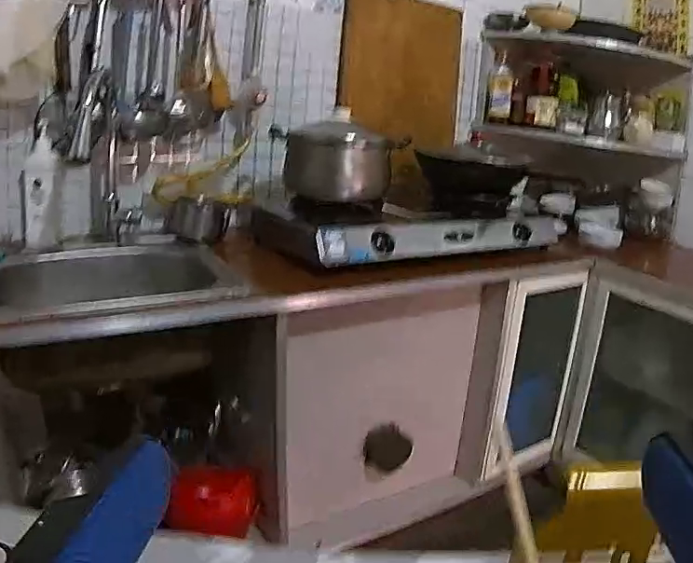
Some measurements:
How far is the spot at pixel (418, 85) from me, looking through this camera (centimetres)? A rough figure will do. 167 cm
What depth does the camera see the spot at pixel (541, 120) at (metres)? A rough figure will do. 1.73 m
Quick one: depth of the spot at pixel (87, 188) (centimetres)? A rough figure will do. 129 cm
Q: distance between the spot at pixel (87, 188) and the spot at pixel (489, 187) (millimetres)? 1001 mm
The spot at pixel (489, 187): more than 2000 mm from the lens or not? No
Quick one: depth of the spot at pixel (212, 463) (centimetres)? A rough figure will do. 136 cm
